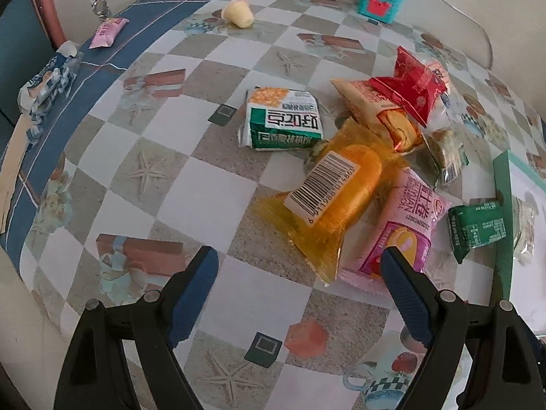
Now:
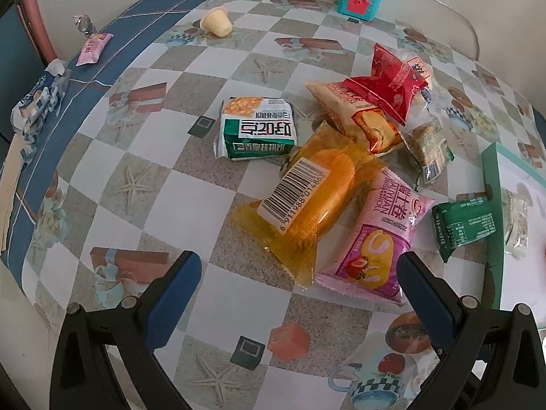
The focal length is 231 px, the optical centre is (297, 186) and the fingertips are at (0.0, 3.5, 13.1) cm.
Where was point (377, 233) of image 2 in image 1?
[402, 230]
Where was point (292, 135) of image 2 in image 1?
[318, 128]
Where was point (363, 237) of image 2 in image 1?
[388, 233]
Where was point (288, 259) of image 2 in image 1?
[312, 253]
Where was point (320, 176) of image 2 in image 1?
[350, 171]
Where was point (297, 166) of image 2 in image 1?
[326, 159]
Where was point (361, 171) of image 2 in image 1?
[387, 168]
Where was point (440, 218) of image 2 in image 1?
[456, 219]
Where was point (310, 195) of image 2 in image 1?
[340, 189]
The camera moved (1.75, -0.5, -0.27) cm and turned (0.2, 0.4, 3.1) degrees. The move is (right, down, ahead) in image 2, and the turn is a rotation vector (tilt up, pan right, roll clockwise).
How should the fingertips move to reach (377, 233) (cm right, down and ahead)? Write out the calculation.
Same point in image 1: (402, 230)
Lens distortion: too large to triangulate
Depth by eye ≈ 14.6 cm
Right of the camera ≈ 5.3 cm
Down from the camera ≈ 3.1 cm
From the fingertips = (right, down, depth) - fingertips = (5.3, 3.1, 14.6) - (0.0, 3.5, 13.1) = (5.3, -0.4, 1.5) cm
Between the fingers? no
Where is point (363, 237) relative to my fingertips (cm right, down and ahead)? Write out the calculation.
Same point in image 1: (388, 233)
Lens distortion: too large to triangulate
Depth by eye ≈ 14.9 cm
Right of the camera ≈ 4.4 cm
Down from the camera ≈ 3.4 cm
From the fingertips = (right, down, depth) - fingertips = (4.4, 3.4, 14.9) - (0.0, 3.5, 13.1) = (4.4, -0.1, 1.8) cm
Between the fingers? no
